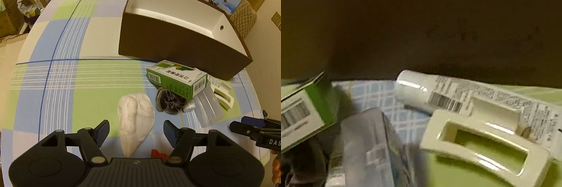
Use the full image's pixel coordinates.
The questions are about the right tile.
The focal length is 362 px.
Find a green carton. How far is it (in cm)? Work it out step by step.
Position in the image: (292, 118)
Opposite edges: (283, 98), (307, 139)
Size in pixels = √((307 − 283)² + (139 − 98)²) = 48 px
Real size ≈ 3.1 cm
Depth = focal length × real size / size in pixels = 362 × 3.1 / 48 = 23.4 cm
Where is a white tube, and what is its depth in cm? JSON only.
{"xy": [477, 99], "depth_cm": 23.5}
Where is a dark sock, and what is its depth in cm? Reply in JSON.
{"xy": [297, 176], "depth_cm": 26.0}
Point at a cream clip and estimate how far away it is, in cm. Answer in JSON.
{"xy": [487, 154], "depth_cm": 23.5}
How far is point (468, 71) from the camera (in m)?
0.283
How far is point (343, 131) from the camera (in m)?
0.241
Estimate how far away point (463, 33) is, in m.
0.245
